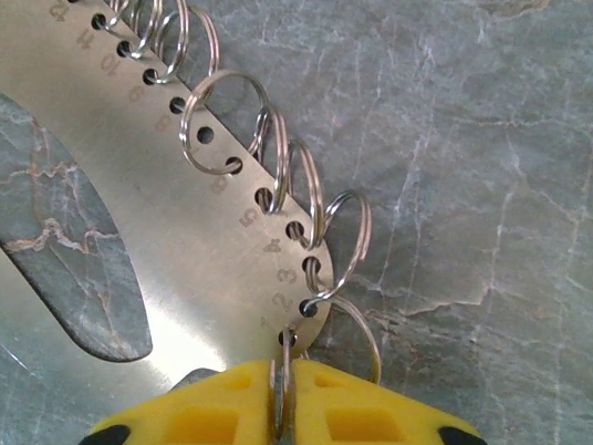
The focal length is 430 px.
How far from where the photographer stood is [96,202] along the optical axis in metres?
0.106

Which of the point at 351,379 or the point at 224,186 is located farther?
the point at 224,186

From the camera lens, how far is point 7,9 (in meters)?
0.109

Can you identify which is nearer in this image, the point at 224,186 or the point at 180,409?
the point at 180,409

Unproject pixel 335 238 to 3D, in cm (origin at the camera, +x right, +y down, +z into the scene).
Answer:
(0.9, 0.4, 9.7)

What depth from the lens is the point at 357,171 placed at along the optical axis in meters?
0.097

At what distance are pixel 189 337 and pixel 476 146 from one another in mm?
77

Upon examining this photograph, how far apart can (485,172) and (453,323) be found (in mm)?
33

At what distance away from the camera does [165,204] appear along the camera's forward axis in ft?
0.337

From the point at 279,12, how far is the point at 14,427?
0.124 metres

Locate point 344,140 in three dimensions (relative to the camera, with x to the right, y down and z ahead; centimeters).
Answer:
(1.1, -1.8, 9.7)

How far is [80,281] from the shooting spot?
4.21 inches

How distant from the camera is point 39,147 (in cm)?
10.9

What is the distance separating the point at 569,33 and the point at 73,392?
0.140 meters

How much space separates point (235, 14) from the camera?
10.1 centimetres

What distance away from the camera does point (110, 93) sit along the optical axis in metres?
0.104

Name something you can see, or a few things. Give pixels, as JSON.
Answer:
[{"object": "end small ring", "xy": [280, 370]}]
